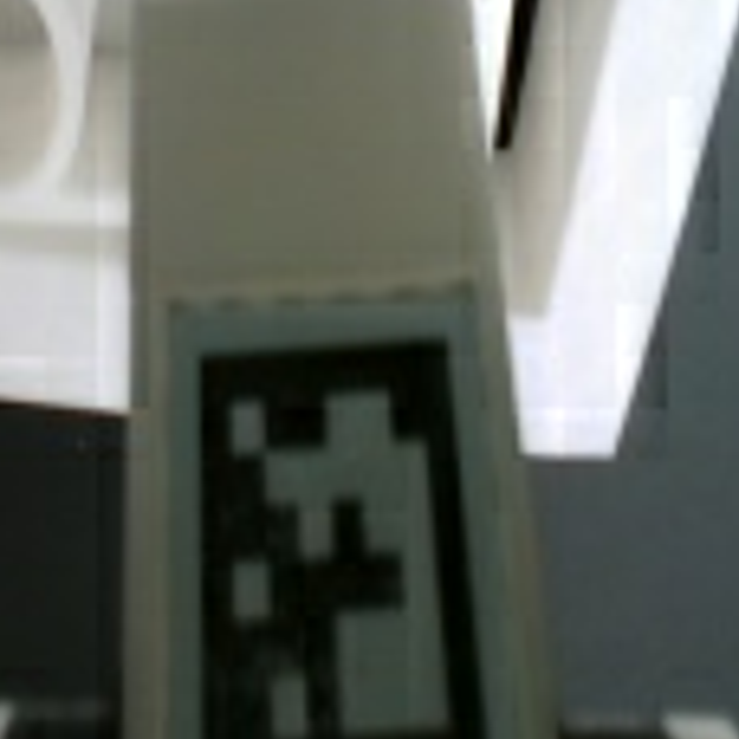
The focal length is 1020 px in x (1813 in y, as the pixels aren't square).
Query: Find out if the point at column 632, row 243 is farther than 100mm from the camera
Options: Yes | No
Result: Yes
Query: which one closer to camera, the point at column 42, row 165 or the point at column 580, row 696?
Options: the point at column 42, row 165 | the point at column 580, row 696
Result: the point at column 42, row 165
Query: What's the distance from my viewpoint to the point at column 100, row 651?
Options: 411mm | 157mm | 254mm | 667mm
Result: 254mm
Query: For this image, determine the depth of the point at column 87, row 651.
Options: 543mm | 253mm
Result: 253mm
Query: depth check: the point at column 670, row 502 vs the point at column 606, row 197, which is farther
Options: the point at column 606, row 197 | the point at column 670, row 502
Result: the point at column 670, row 502
